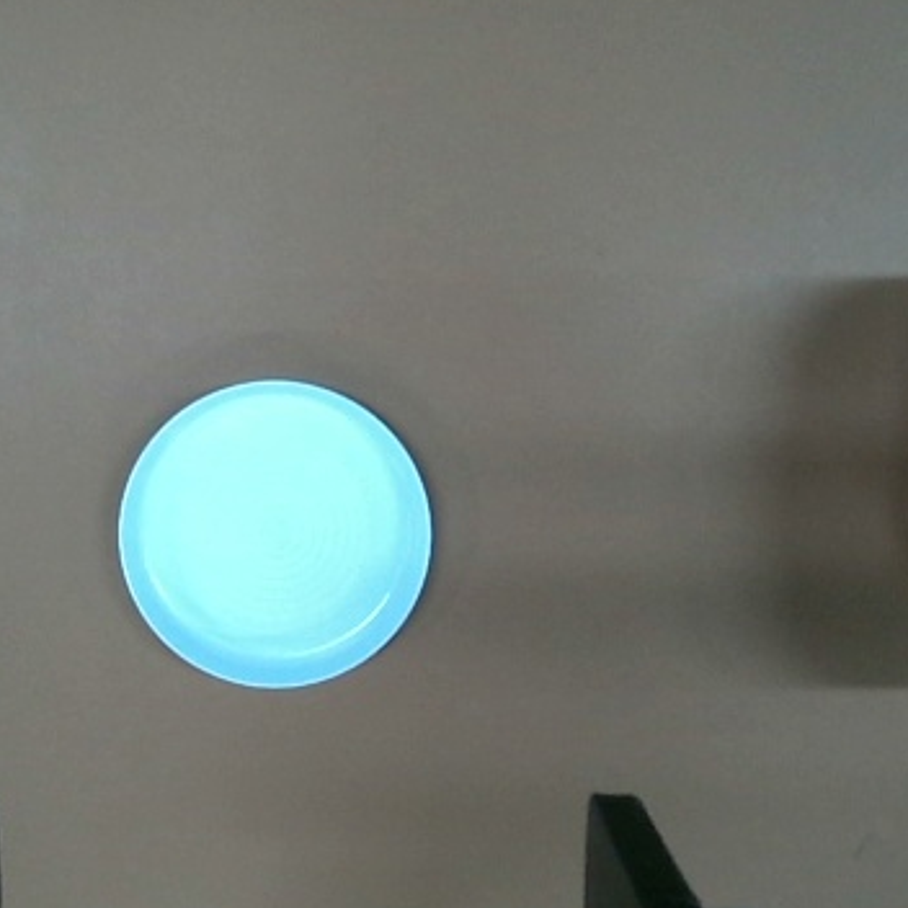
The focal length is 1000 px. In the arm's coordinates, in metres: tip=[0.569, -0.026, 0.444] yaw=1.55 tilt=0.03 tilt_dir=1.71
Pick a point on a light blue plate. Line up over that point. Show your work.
Light blue plate: pixel (274, 537)
Where the gripper would land: (315, 514)
Offset right in the image ≈ -0.025 m
Offset up in the image ≈ -0.014 m
Image right, in the arm's axes = (cos(yaw), sin(yaw)) = (cos(1.55), sin(1.55)) = (0.021, 1.000)
Image up, in the arm's axes = (-sin(yaw), cos(yaw)) = (-1.000, 0.021)
Move = offset right * image right + offset up * image up = -0.025 * (0.021, 1.000) + (-0.014) * (-1.000, 0.021) = (0.013, -0.025) m
Target = tip + move = (0.569, -0.026) + (0.013, -0.025) = (0.582, -0.051) m
Distance to move = sqrt(0.013^2 + (-0.025)^2) = 0.028 m
Lined up already (within 0.02 m)? 0.028 >= 0.02, so no
